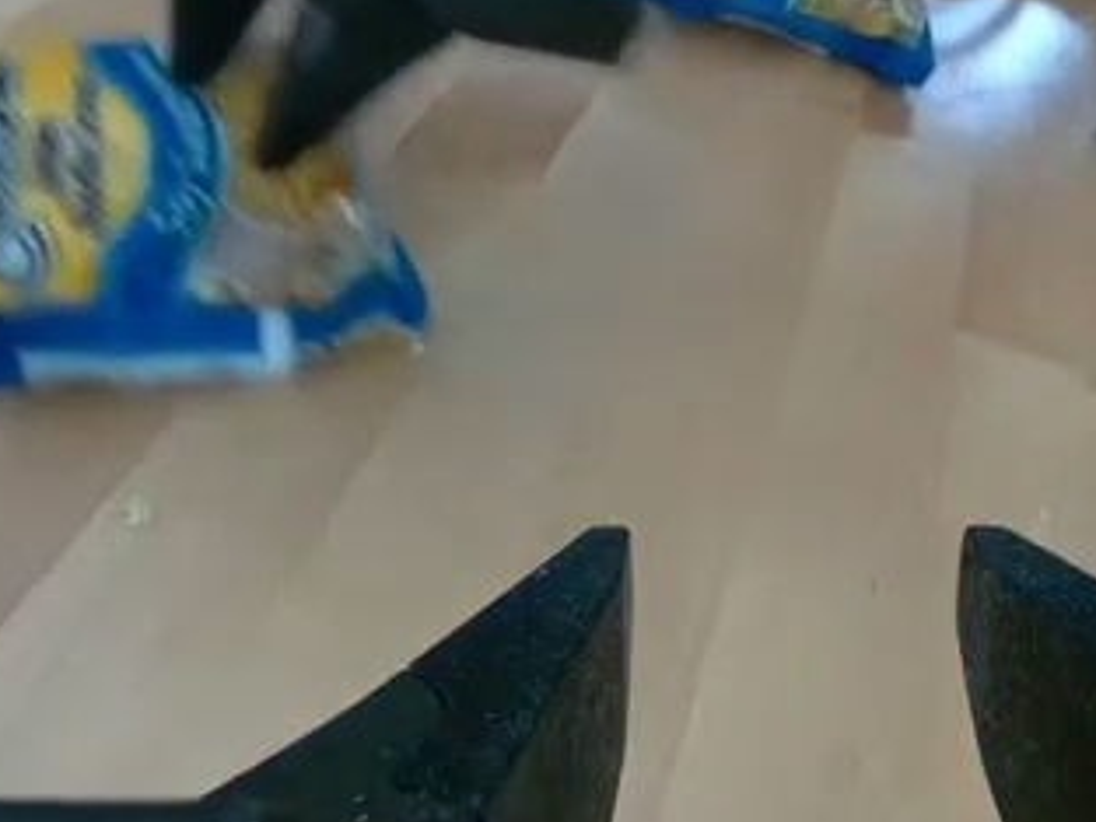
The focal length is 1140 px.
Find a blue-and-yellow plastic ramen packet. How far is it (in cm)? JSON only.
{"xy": [166, 267], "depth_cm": 27.0}
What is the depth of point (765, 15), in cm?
43.9
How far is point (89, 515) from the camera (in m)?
0.25
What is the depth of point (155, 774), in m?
0.22
